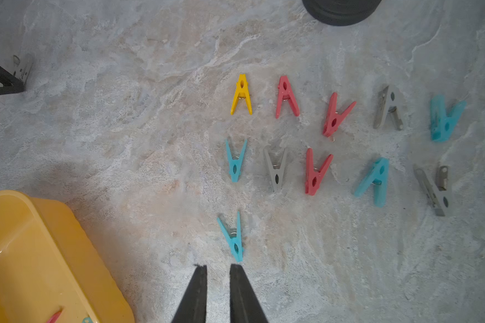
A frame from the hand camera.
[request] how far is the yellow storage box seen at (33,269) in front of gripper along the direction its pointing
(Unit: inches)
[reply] About 4.4 in
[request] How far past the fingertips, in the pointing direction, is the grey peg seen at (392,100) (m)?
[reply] About 0.188 m
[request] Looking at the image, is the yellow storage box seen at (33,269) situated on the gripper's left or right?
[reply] Left
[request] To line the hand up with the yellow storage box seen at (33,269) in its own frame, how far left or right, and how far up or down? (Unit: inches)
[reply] Left by 10.4 in and down by 5.9 in
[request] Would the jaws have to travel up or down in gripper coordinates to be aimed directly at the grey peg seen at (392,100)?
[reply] Up
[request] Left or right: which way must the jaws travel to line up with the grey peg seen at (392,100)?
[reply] Right
